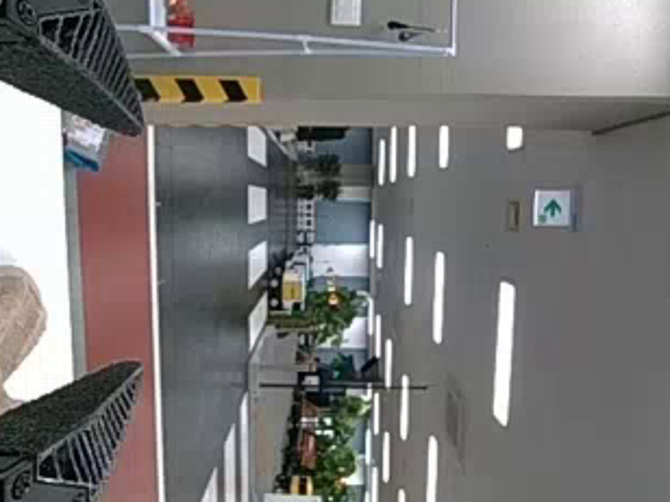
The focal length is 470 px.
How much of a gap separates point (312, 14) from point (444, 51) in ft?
1.96

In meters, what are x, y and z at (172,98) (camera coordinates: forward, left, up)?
(2.016, 0.702, 0.660)

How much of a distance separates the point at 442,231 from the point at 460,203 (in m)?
0.92

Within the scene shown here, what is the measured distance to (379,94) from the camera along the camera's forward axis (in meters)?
2.02

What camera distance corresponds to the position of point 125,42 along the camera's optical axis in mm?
1917

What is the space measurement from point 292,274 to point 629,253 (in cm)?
705.5

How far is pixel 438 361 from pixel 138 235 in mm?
4993

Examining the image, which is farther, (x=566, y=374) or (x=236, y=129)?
(x=236, y=129)

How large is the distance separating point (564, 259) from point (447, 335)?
10.647 ft

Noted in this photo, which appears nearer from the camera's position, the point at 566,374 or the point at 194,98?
the point at 194,98

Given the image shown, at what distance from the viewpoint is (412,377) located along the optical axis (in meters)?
8.56

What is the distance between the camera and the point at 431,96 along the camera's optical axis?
2044 mm

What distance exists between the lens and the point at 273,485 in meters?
9.09

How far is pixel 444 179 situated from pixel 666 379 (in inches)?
175.88

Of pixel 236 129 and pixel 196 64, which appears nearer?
pixel 196 64

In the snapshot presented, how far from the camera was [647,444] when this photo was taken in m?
2.37

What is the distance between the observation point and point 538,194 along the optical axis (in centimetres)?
300.8

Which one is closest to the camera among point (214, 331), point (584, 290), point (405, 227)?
point (584, 290)

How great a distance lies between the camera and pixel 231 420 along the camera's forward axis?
552.8 cm

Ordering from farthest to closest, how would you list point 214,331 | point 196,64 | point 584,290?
point 214,331
point 584,290
point 196,64

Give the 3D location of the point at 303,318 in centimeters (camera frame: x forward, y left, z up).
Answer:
(915.8, 61.7, -130.8)

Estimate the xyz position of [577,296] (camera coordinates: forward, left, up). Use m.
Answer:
(3.021, -1.545, -0.291)

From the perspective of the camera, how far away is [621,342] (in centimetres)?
258.7
